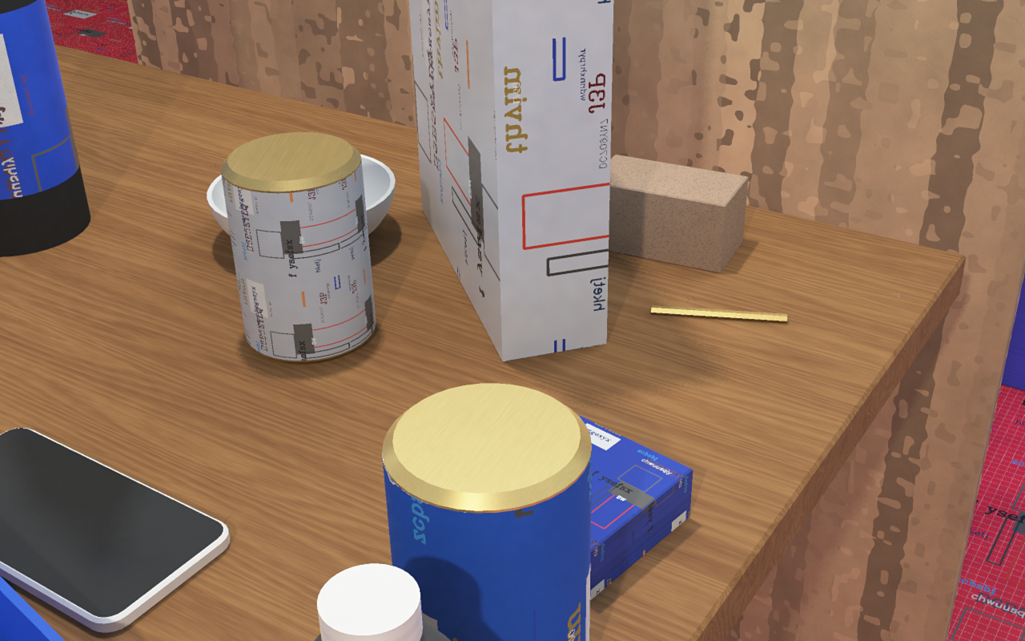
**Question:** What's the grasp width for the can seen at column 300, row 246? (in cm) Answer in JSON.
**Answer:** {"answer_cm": 7.2}

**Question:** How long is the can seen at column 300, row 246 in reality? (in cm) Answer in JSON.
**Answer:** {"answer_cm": 12.6}

